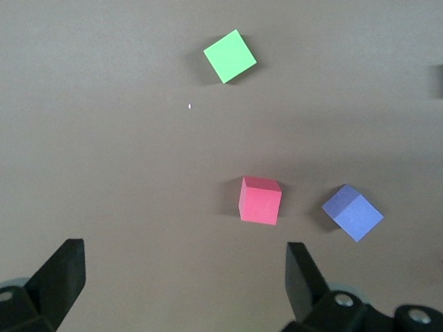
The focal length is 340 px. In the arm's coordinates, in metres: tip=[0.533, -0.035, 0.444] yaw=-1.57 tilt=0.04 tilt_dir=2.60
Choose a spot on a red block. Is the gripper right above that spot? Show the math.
Red block: pixel (259, 199)
Spot straight below the gripper: (207, 134)
Offset right in the picture ≈ 0.088 m
Offset up in the picture ≈ -0.102 m
Picture right, in the arm's axes = (cos(yaw), sin(yaw)) = (cos(-1.57), sin(-1.57)) = (0.001, -1.000)
Picture up, in the arm's axes = (-sin(yaw), cos(yaw)) = (1.000, 0.001)
Move = offset right × picture right + offset up × picture up = 0.088 × (0.001, -1.000) + (-0.102) × (1.000, 0.001) = (-0.102, -0.088) m
Target = tip + move = (0.533, -0.035) + (-0.102, -0.088) = (0.431, -0.123) m
Length of the move = √((-0.102)² + (-0.088)²) = 0.135 m
Lined up (within 0.02 m)? 0.135 ≥ 0.02, so no
